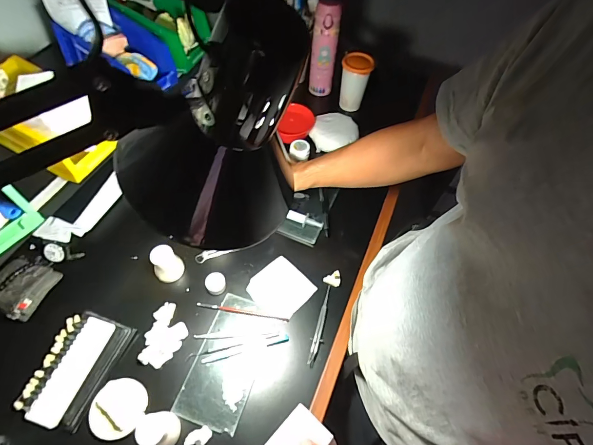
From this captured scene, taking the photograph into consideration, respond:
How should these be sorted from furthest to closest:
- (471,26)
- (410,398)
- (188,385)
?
1. (471,26)
2. (188,385)
3. (410,398)

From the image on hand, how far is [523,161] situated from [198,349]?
51.8 cm

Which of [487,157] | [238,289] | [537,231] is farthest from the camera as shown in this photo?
[238,289]

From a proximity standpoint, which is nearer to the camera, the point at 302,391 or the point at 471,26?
the point at 302,391

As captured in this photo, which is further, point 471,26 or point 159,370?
point 471,26

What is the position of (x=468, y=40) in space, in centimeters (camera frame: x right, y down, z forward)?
(58.9, -62.4, 117.3)

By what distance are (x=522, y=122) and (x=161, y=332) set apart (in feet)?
1.855

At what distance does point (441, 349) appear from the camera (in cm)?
31.9

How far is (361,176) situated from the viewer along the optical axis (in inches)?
21.79

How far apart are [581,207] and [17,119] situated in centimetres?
32.2

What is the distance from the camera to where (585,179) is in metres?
0.209

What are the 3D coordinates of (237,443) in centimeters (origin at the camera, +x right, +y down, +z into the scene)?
(-8.5, 32.2, 49.8)

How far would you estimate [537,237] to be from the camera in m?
0.236

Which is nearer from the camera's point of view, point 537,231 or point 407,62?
point 537,231

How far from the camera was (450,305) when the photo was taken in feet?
1.062

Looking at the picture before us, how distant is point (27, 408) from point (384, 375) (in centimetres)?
50.5

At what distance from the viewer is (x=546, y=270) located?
22.7 centimetres

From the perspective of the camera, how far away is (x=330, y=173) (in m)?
0.572

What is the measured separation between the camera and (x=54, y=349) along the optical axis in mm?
530

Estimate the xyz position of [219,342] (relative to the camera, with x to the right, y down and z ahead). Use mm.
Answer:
(-128, 199, 570)

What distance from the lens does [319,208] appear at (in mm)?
711

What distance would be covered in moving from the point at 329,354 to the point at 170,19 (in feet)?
2.242

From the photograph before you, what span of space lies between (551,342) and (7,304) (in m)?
0.715
